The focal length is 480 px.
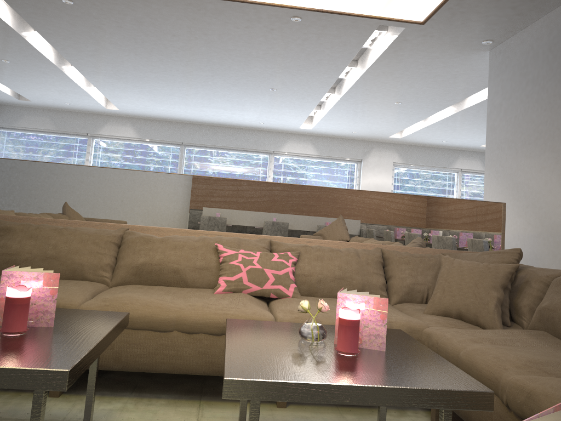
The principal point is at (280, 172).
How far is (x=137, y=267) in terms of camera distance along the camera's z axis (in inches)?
96.2

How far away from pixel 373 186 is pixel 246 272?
7478mm

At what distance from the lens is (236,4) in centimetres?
395

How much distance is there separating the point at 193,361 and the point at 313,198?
4.18 ft

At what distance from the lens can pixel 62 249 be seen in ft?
8.00

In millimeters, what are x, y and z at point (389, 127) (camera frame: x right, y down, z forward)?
(1872, -759, 8297)

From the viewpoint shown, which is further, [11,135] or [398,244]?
[11,135]

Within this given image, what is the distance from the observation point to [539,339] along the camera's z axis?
1903 millimetres

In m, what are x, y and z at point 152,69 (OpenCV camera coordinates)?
(-1.59, -1.27, 5.98)

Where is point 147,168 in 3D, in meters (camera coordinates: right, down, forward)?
(-2.57, -0.07, 9.36)

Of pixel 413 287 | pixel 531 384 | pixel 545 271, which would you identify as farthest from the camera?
pixel 413 287

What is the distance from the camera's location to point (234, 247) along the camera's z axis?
2.57m

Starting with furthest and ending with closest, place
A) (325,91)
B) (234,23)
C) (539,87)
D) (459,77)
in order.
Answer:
(325,91)
(459,77)
(234,23)
(539,87)

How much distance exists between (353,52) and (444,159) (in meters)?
5.70

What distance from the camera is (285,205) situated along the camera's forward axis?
2919mm

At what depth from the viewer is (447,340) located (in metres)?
1.89

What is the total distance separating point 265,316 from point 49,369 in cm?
107

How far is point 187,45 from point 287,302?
3.47 m

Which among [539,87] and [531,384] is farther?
[539,87]

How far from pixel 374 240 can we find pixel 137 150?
23.9 feet

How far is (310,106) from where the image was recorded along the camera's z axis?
7.23m

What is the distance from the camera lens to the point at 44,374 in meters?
1.08

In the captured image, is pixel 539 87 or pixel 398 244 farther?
pixel 539 87
